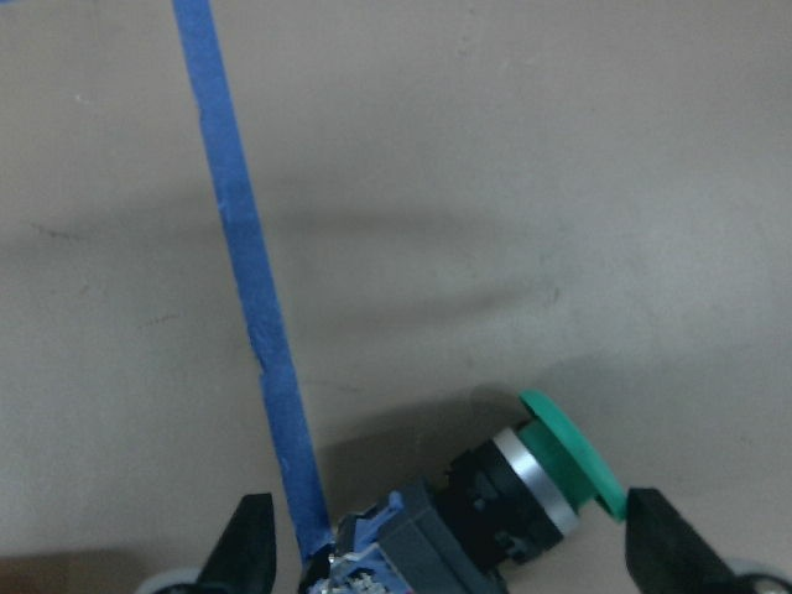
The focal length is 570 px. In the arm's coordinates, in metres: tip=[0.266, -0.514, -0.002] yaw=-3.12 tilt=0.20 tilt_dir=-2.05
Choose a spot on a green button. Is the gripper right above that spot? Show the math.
Green button: at (495, 494)
Going straight down, the gripper lands at: (444, 505)
Error right in the picture ≈ 0.011 m
Error up in the picture ≈ 0.007 m
Picture right, in the arm's axes = (cos(yaw), sin(yaw)) = (cos(-3.12), sin(-3.12)) = (-1.000, -0.022)
Picture up, in the arm's axes = (-sin(yaw), cos(yaw)) = (0.022, -1.000)
Move = error right × picture right + error up × picture up = 0.011 × (-1.000, -0.022) + 0.007 × (0.022, -1.000) = (-0.011, -0.007) m
Goal = tip + move = (0.266, -0.514) + (-0.011, -0.007) = (0.255, -0.521) m
Distance to move = √((-0.011)² + (-0.007)²) = 0.013 m
Lined up (within 0.02 m)? 0.013 < 0.02, so yes
